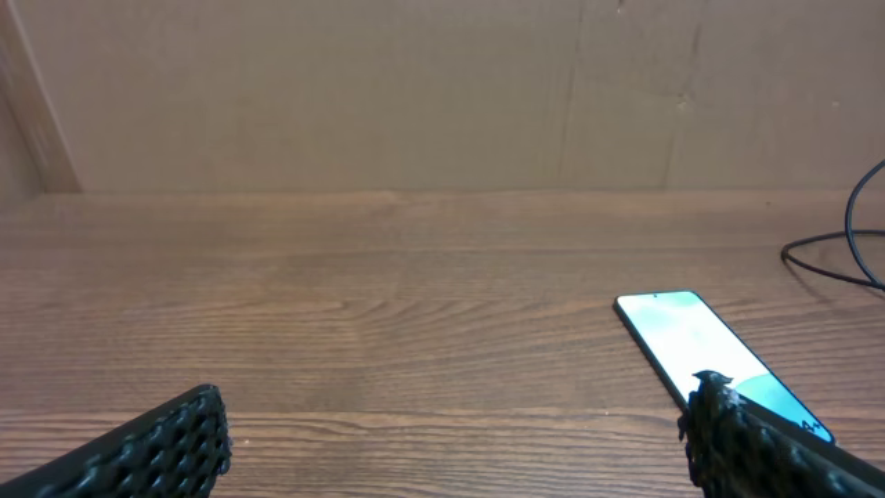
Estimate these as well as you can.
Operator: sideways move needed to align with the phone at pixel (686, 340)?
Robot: Right by 7.3 inches.
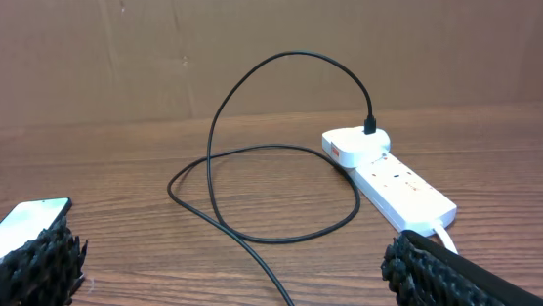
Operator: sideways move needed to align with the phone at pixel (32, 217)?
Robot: Left by 10.4 inches.
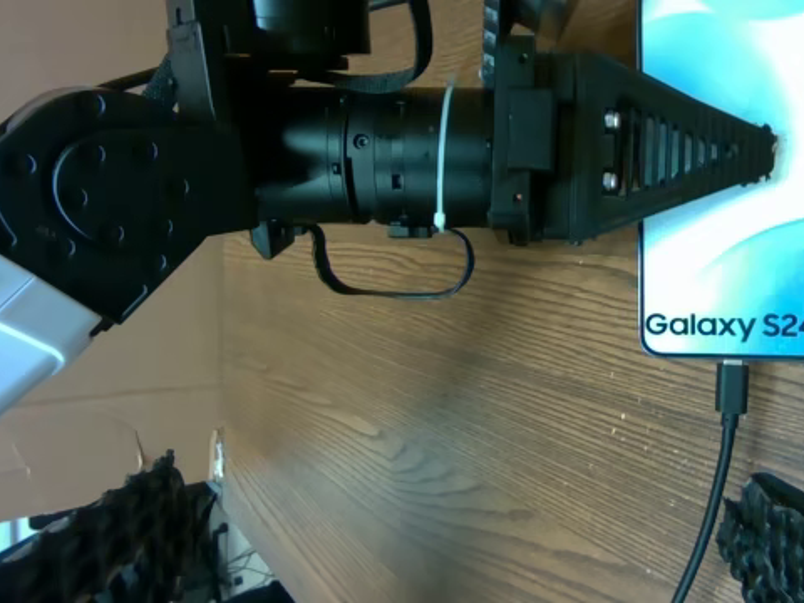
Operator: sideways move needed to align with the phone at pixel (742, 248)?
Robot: Right by 4.5 inches.
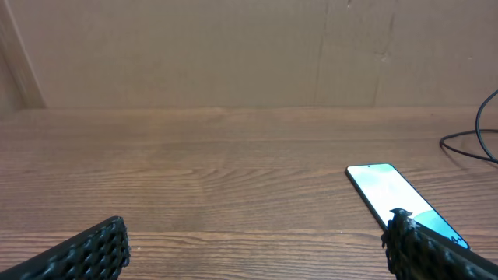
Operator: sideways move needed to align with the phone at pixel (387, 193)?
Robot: Right by 7.4 inches.
